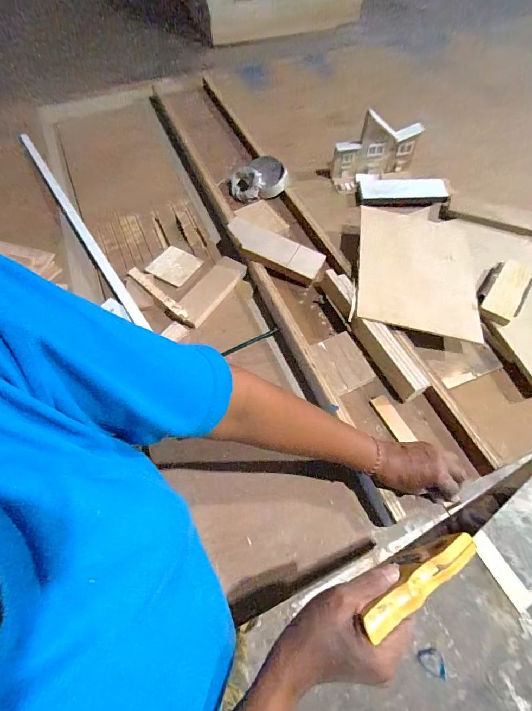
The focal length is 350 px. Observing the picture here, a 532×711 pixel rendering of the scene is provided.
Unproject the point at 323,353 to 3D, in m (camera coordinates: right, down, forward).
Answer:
(0.090, -0.002, 0.541)

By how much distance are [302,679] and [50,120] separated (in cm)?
121.3

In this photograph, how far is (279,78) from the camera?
97.2cm

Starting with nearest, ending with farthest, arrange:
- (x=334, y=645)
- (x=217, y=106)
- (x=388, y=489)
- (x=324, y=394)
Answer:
1. (x=334, y=645)
2. (x=388, y=489)
3. (x=324, y=394)
4. (x=217, y=106)

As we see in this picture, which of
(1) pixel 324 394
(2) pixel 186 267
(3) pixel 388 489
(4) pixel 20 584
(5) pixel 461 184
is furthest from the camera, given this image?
(5) pixel 461 184

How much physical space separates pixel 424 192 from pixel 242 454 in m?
0.666

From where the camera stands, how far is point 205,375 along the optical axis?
287 mm

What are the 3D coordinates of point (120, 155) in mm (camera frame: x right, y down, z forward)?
(-394, -543, 950)

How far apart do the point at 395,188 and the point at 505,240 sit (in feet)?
0.806

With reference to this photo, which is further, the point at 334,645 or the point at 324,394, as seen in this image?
the point at 324,394

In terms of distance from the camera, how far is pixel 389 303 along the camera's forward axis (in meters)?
0.559

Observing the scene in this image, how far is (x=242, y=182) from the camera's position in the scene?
2.427 feet

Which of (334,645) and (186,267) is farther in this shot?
(186,267)

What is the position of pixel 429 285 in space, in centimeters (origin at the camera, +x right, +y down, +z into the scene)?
(28.2, -12.0, 59.4)

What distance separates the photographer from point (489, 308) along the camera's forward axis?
0.579 meters

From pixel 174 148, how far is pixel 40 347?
94.8cm

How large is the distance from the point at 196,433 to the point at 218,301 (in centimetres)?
36.7

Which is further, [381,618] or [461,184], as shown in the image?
[461,184]

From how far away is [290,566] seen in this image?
1.359 ft

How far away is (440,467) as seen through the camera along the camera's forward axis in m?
0.396

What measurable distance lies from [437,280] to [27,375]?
0.616 metres

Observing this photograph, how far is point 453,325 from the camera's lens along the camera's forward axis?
55.5 centimetres

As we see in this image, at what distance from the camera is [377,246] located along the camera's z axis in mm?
622
